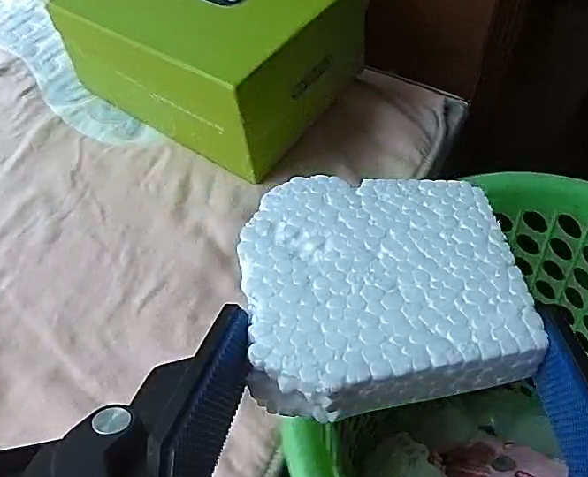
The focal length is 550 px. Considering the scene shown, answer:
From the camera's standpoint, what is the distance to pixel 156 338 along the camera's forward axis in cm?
29.4

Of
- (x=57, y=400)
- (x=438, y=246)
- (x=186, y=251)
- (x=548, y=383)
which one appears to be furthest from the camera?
(x=186, y=251)

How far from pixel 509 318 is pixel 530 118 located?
737 mm

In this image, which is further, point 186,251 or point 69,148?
point 69,148

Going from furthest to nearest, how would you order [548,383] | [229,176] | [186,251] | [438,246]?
[229,176] > [186,251] > [438,246] > [548,383]

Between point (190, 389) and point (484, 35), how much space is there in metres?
0.355

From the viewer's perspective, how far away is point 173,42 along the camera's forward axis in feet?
1.026

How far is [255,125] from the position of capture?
1.054ft

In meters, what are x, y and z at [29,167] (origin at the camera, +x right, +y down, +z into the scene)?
(-0.203, -0.048, 0.377)

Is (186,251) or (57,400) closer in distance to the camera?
(57,400)

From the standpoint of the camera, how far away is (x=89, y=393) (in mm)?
274

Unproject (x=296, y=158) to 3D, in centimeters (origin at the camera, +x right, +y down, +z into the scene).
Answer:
(0.2, -5.4, 37.1)

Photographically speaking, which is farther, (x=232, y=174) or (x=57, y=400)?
(x=232, y=174)

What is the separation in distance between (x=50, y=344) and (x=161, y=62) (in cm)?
18.0

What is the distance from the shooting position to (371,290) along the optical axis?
0.357 feet

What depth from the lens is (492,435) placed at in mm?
384

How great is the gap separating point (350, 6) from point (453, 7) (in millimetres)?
78

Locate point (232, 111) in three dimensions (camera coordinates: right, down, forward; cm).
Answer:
(-3.6, -7.1, 30.5)

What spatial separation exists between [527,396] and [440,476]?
0.151 metres

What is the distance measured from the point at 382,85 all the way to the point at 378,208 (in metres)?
0.307

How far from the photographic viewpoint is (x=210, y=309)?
0.997 feet

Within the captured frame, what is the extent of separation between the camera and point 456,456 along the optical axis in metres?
0.369

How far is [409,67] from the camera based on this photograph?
41.3cm
